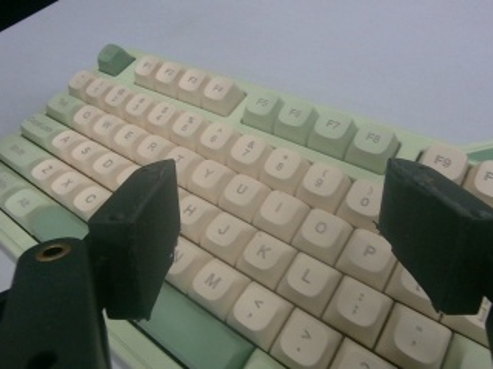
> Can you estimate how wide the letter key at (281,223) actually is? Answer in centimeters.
approximately 1.7 centimeters
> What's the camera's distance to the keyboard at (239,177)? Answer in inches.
approximately 5.8 inches
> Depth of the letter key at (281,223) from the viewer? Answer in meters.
approximately 0.131 meters
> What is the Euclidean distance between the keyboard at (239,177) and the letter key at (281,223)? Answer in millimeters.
approximately 30 millimeters
